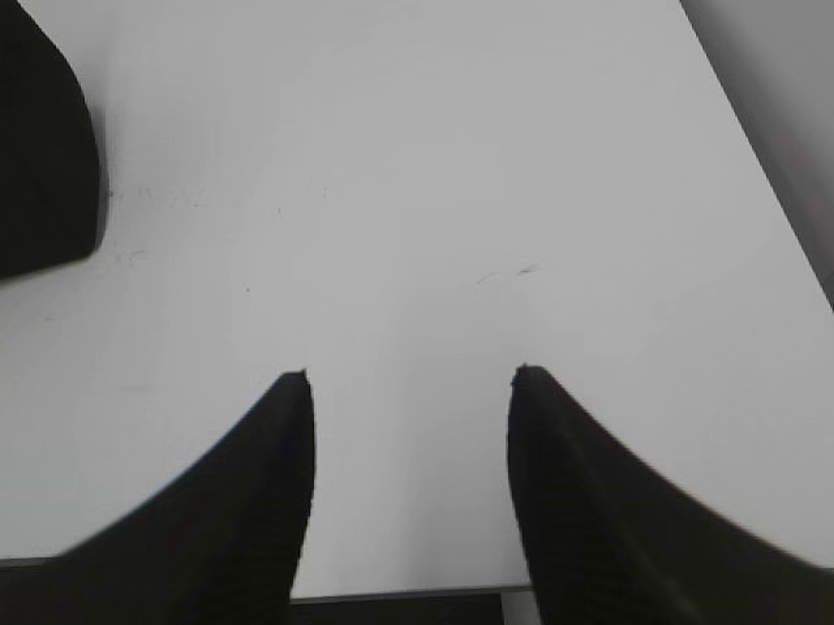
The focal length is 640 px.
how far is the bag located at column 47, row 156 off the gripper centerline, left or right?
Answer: left 204 mm
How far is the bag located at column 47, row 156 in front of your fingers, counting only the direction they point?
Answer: 273 mm
